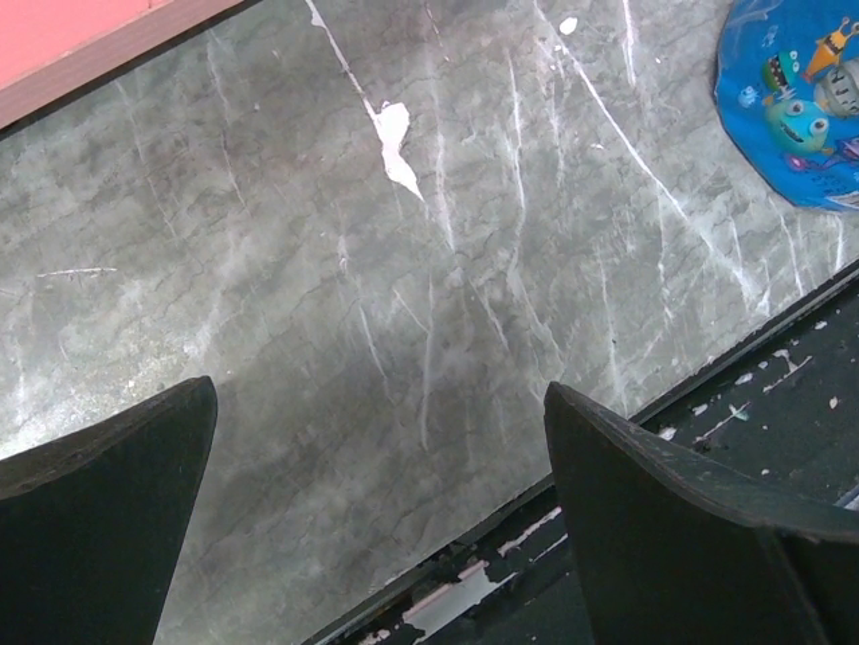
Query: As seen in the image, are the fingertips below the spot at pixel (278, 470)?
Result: No.
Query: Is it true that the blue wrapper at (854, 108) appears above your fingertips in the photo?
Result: Yes.
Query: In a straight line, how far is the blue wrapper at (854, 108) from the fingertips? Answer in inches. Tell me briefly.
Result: 7.0 inches from the fingertips.
